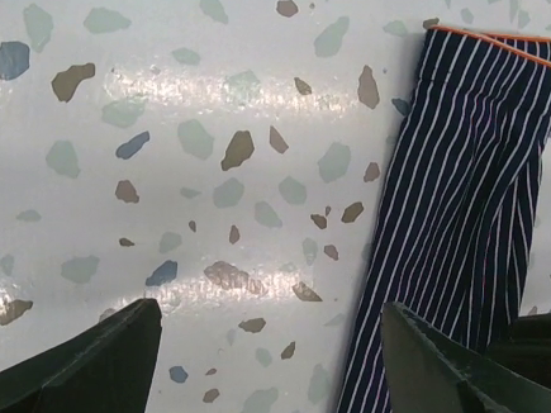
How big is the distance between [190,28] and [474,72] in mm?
140

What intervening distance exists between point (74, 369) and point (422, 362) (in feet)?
0.227

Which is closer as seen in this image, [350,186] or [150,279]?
[150,279]

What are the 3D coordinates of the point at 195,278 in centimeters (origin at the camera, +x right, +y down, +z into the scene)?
(-3.7, 3.3, 22.8)

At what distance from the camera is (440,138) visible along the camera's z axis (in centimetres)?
25.4

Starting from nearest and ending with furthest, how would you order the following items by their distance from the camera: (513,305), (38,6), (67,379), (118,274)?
(67,379) < (38,6) < (118,274) < (513,305)

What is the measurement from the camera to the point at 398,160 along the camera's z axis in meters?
0.255

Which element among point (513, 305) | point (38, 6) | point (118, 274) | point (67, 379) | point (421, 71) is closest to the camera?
point (67, 379)

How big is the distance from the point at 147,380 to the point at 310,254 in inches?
4.98

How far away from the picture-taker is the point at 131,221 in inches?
8.49

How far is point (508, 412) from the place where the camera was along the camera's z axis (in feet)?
0.220

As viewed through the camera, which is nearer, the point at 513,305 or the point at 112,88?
the point at 112,88

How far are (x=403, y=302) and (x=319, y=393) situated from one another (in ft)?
0.219

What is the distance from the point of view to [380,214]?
258 mm

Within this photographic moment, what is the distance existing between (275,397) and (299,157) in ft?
0.402

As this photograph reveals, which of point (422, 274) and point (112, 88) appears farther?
point (422, 274)

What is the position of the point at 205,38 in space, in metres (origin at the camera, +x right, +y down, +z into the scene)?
(-0.030, -0.072, 0.218)

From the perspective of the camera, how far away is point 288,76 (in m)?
0.233

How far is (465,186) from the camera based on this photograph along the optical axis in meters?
0.265

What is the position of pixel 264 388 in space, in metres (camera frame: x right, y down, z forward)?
(-0.006, 0.092, 0.247)

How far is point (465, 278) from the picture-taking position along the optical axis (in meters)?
0.273

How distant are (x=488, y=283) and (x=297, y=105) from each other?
14.6cm

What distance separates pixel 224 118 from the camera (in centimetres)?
22.5
